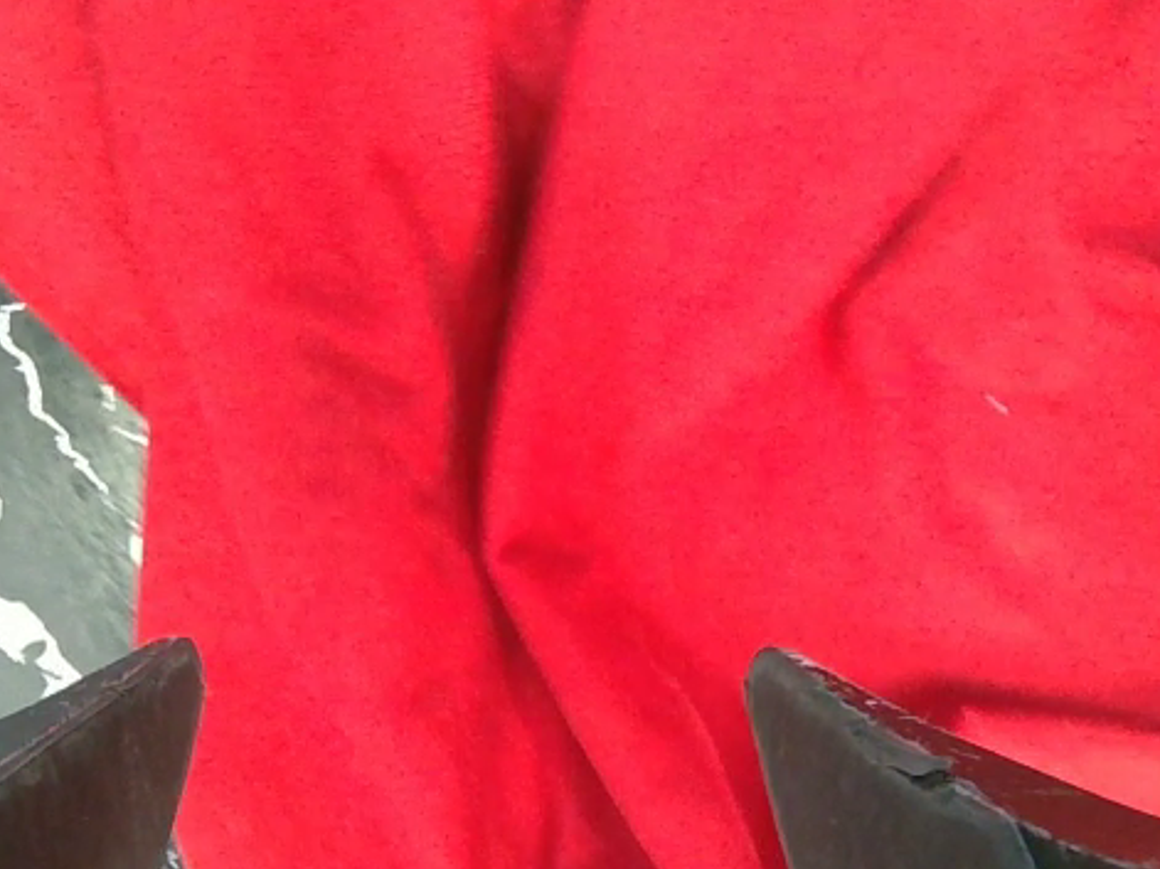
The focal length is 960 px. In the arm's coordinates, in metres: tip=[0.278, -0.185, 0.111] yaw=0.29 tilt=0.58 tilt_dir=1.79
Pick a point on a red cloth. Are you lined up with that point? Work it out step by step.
Red cloth: pixel (513, 471)
Where the gripper would land: (463, 547)
Offset right in the image ~ 0.012 m
Offset up in the image ~ 0.014 m
Image right, in the arm's axes = (cos(yaw), sin(yaw)) = (cos(0.29), sin(0.29)) = (0.958, 0.286)
Image up, in the arm's axes = (-sin(yaw), cos(yaw)) = (-0.286, 0.958)
Move = offset right * image right + offset up * image up = 0.012 * (0.958, 0.286) + 0.014 * (-0.286, 0.958) = (0.007, 0.017) m
Goal = tip + move = (0.278, -0.185) + (0.007, 0.017) = (0.285, -0.168) m
Distance to move = sqrt(0.007**2 + 0.017**2) = 0.018 m
Lined up (within 0.02 m)? 0.018 < 0.02, so yes
